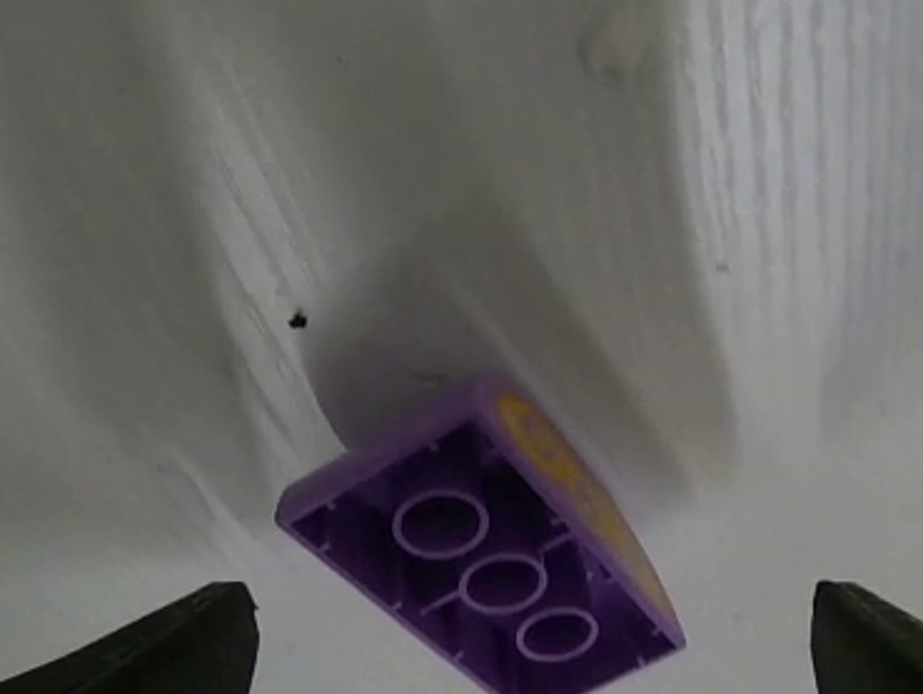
distance from fingertips to the purple lego at 470,520: 2 cm
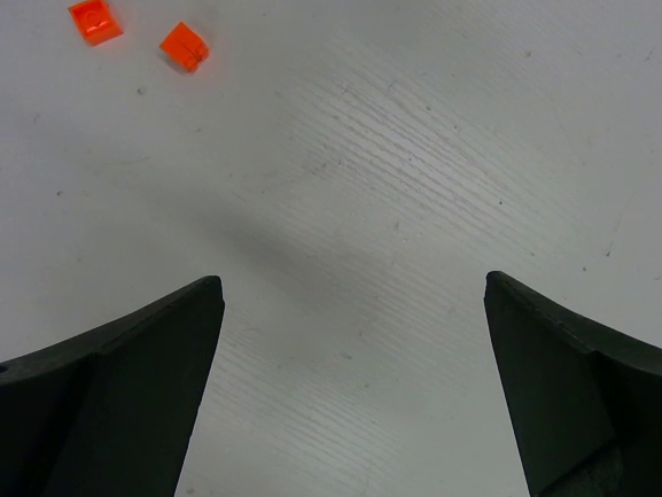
distance from fingertips to the red-orange lego at 98,26: 18 cm
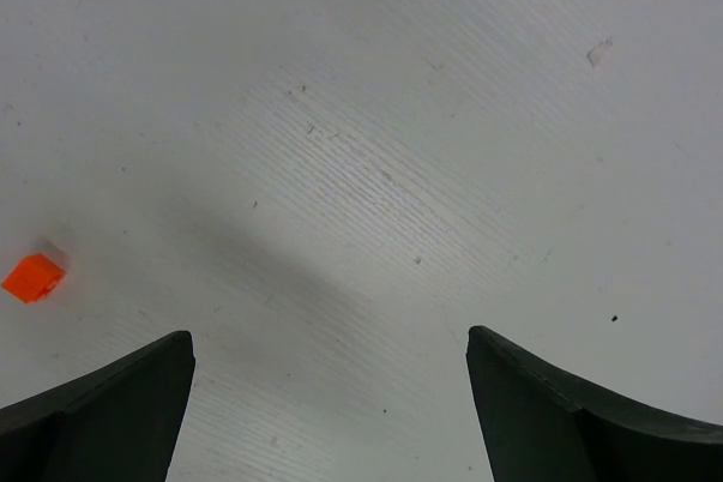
distance from fingertips to the red-orange lego at 36,275: 14 cm
